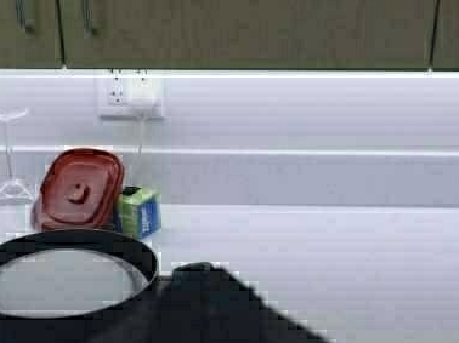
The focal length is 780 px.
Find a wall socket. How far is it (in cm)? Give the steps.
Location: (119, 86)
Endpoints: (97, 94), (163, 94)
Apparent span = 163 - 97 = 66 px
Real span ≈ 10.6 cm
Distance from the camera = focal length · real span / apparent span = 780 · 10.6 / 66 = 125.3 cm
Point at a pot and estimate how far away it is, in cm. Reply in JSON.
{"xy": [90, 268], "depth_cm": 96.1}
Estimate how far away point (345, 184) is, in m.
1.296
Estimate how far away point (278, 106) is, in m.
1.258
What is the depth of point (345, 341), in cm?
93.3
